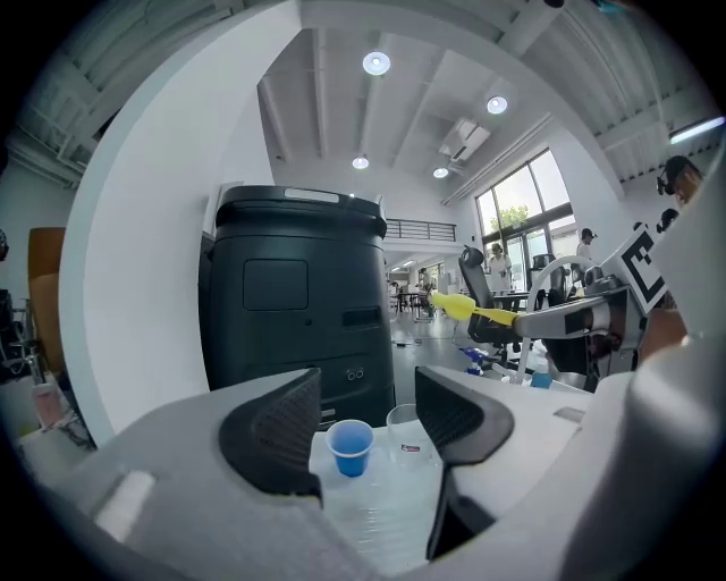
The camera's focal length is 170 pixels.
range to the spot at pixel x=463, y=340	2.476 metres.
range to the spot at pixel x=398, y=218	6.126 metres.
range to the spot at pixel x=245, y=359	0.339 metres.
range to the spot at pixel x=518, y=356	1.121 metres.
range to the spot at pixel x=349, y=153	4.964 metres.
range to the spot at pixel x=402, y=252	6.348 metres.
